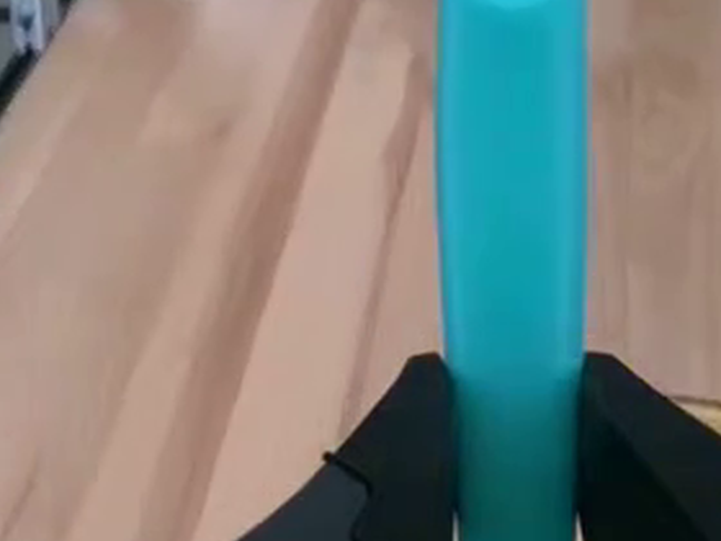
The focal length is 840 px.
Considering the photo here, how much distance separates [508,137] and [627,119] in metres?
0.267

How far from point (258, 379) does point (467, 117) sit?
0.227m

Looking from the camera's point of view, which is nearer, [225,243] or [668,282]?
[668,282]

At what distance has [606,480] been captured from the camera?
0.083 meters

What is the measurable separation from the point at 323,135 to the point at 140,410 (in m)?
0.145

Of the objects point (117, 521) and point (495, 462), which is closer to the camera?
point (495, 462)

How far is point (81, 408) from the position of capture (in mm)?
326

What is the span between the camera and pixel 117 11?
481mm

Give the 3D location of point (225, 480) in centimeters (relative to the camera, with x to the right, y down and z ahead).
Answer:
(-4.5, 7.2, 29.3)

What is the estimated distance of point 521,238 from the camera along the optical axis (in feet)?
0.323

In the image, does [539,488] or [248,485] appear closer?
[539,488]

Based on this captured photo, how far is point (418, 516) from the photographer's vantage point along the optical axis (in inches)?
2.54

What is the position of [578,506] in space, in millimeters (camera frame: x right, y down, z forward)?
(25, 27, 94)

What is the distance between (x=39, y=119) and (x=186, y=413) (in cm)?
20.5

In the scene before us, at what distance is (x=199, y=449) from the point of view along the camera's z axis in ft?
0.992

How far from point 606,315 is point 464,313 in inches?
8.12

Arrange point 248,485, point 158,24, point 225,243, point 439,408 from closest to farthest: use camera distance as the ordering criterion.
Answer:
point 439,408
point 248,485
point 225,243
point 158,24

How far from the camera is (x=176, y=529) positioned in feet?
0.940

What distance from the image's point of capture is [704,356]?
0.274 m

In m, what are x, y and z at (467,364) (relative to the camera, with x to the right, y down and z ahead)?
(0.013, 0.011, 0.101)

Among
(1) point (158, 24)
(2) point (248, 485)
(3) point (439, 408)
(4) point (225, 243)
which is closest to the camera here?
(3) point (439, 408)

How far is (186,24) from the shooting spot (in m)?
0.459
